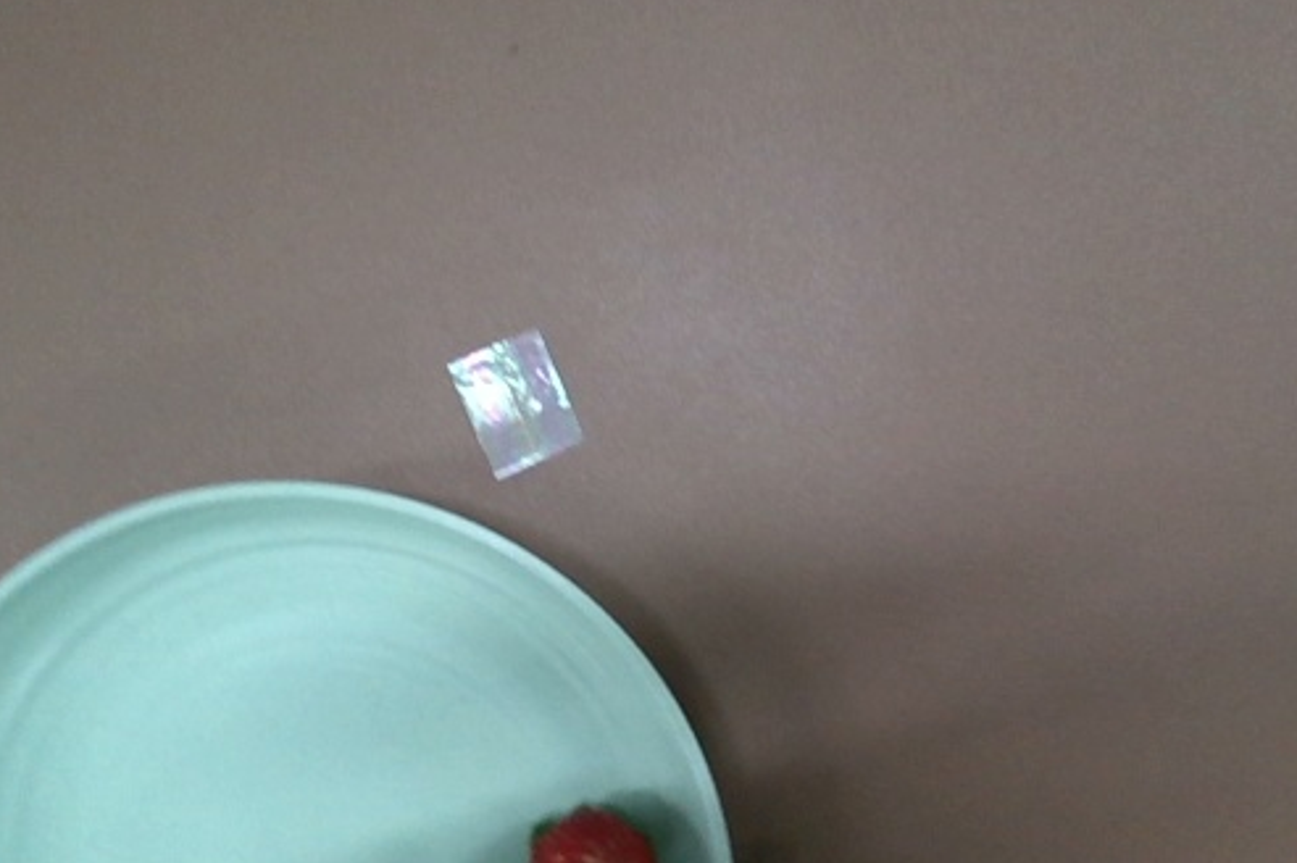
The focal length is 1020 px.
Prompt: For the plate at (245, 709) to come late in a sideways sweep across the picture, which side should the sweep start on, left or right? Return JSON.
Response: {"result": "right"}

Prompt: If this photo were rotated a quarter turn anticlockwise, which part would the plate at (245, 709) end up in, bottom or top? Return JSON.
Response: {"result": "bottom"}

